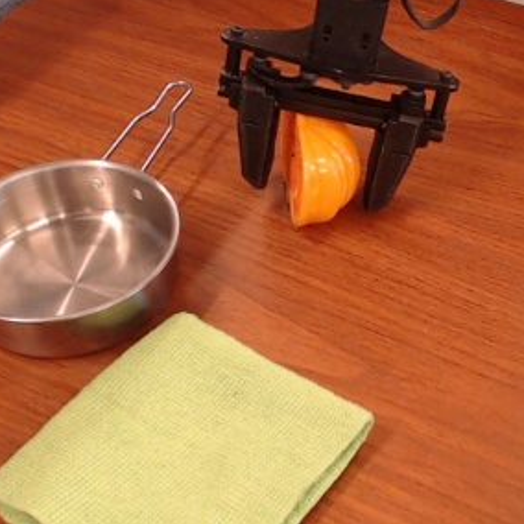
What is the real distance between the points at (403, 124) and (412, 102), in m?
0.01
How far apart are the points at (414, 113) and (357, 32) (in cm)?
4.4
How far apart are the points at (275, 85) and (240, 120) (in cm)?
2.1
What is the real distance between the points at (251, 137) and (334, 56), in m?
0.05
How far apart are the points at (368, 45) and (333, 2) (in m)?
0.02
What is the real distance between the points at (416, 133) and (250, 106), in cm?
7.2
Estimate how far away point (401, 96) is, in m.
0.50
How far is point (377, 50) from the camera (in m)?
0.47
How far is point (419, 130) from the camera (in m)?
0.48
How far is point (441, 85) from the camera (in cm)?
48.0
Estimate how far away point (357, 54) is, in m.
0.47
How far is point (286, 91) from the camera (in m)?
0.48
